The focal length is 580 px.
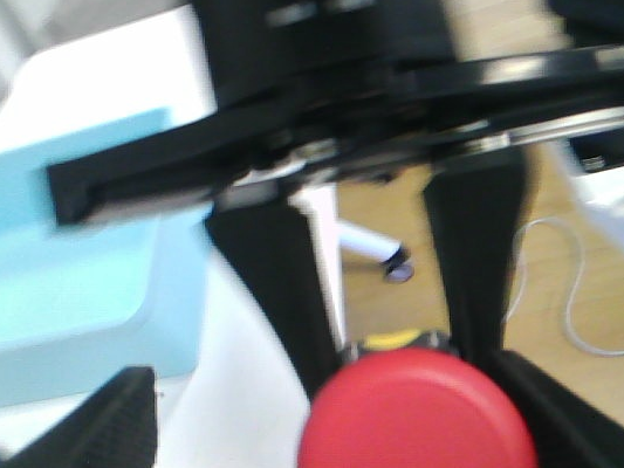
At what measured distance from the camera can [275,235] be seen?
16.0 centimetres

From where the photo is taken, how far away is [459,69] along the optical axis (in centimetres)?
14.0

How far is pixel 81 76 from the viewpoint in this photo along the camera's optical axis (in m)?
0.774

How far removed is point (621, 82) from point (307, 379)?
4.61 inches

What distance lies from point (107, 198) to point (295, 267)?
5.3cm

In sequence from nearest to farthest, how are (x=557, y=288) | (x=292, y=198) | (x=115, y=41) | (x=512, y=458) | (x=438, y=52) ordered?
(x=512, y=458) → (x=438, y=52) → (x=292, y=198) → (x=115, y=41) → (x=557, y=288)

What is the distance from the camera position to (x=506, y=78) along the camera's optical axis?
13.8 centimetres

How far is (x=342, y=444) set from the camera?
89 mm

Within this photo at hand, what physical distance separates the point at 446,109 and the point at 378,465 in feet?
0.303

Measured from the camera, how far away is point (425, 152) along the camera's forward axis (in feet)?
0.492

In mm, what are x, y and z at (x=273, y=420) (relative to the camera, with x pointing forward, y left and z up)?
(414, 27, -132)

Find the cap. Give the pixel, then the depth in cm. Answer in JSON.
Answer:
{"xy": [417, 441], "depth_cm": 8.7}

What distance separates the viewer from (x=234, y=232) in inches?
6.37

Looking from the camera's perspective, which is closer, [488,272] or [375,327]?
[488,272]

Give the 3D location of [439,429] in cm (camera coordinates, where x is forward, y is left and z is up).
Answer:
(8.7, -1.9, -2.9)

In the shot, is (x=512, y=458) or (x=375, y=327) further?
(x=375, y=327)

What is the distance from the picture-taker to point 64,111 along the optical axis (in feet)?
2.417

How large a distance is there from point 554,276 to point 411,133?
3.900ft
